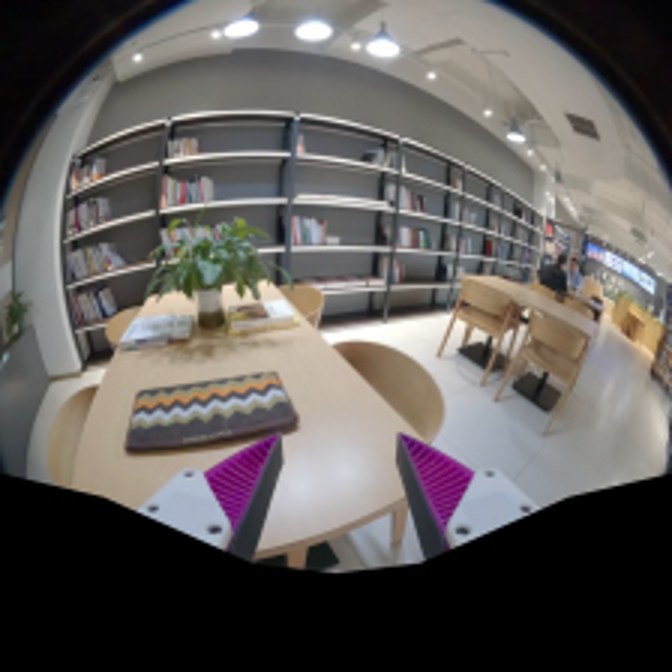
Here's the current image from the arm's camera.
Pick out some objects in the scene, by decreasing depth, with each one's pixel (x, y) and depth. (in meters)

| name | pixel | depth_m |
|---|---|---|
| bookshelf | [382, 220] | 2.564 |
| wooden chair | [490, 310] | 1.745 |
| wooden chair | [307, 301] | 1.302 |
| wooden chair | [118, 325] | 0.885 |
| book | [268, 313] | 0.835 |
| wooden chair | [397, 379] | 0.733 |
| green potted plant | [202, 259] | 0.670 |
| book | [139, 334] | 0.653 |
| zigzag patterned laptop sleeve | [205, 412] | 0.436 |

